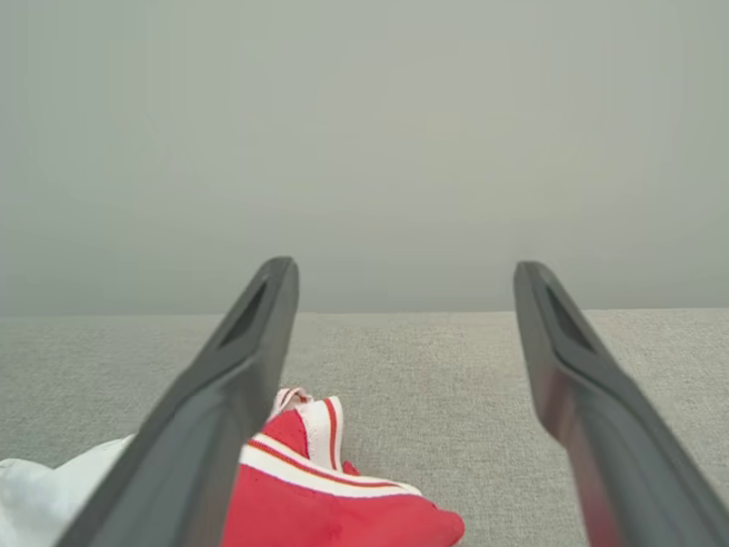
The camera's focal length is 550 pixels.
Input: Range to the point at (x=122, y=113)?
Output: Its depth is about 0.620 metres.
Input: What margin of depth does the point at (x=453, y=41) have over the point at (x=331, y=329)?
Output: That's about 0.071 metres.
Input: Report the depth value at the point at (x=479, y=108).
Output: I'd estimate 0.551 metres.
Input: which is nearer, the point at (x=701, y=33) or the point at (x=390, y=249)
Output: That's the point at (x=701, y=33).
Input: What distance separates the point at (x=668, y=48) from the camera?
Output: Close to 0.495 metres.
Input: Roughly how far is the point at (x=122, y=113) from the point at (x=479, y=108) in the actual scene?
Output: It's about 0.402 metres.
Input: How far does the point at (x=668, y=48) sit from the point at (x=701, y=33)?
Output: 0.031 metres or so.
